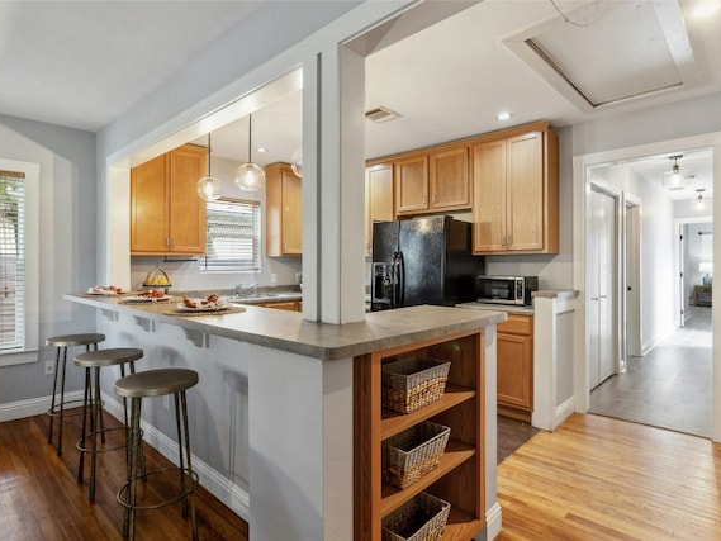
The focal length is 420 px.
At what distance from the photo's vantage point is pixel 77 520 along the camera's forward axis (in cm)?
200

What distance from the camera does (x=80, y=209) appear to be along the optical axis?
3.75 meters

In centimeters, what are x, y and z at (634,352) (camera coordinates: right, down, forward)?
(369, 111, 571)

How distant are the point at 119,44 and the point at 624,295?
5330 millimetres

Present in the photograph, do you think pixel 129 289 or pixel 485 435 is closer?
pixel 485 435

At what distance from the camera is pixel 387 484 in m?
1.59

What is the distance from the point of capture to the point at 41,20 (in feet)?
6.97

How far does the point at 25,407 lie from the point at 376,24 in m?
4.02

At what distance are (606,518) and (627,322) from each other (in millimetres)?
3924

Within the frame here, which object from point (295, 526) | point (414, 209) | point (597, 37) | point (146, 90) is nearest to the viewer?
point (295, 526)

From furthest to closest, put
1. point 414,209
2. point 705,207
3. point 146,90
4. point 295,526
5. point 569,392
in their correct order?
point 705,207, point 414,209, point 569,392, point 146,90, point 295,526

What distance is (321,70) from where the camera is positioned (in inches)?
66.9

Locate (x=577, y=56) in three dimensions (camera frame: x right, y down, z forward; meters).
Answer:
(1.29, -1.28, 2.51)

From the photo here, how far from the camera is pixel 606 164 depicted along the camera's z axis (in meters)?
3.52

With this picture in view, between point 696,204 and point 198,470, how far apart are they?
28.5 ft

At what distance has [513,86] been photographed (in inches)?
113

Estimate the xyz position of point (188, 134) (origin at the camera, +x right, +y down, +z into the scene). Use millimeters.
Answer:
(-1132, -889, 2699)

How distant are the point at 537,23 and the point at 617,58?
2.64ft

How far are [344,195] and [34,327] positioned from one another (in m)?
3.36

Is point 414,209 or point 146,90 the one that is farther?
point 414,209

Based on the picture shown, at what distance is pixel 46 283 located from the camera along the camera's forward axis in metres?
3.55

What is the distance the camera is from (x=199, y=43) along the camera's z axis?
2342 millimetres

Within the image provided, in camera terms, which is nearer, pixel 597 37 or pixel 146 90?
pixel 597 37
